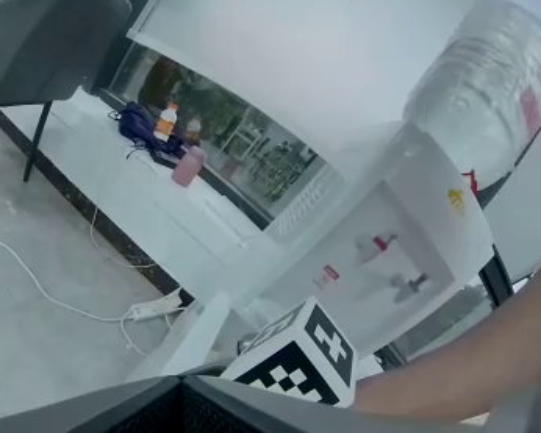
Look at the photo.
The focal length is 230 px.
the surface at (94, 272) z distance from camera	25.7 in
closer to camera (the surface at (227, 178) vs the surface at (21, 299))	The surface at (21, 299)
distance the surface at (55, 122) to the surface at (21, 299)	32.0 in
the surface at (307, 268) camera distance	17.5 in
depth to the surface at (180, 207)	30.2 in
